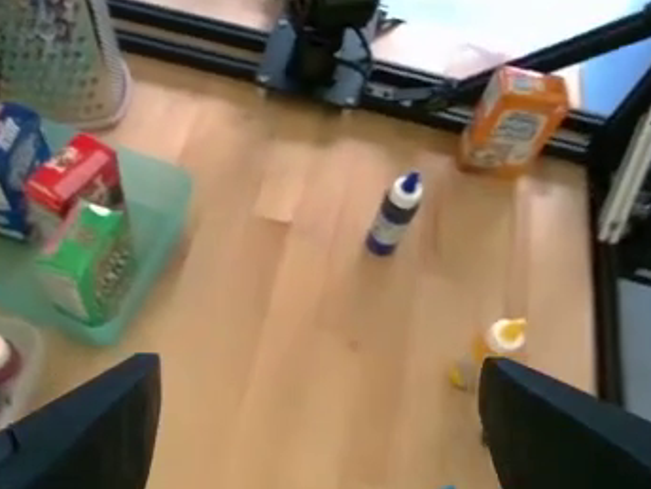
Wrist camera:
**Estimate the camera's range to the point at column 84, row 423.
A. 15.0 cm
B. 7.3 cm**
B.

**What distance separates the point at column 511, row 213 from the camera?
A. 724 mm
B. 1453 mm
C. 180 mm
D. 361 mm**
A.

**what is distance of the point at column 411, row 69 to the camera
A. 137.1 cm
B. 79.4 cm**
B.

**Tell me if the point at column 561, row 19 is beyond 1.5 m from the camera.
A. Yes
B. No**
A.

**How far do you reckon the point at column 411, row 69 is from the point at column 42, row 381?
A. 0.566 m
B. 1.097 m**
A.

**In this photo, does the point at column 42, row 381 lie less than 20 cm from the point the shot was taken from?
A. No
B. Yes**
A.

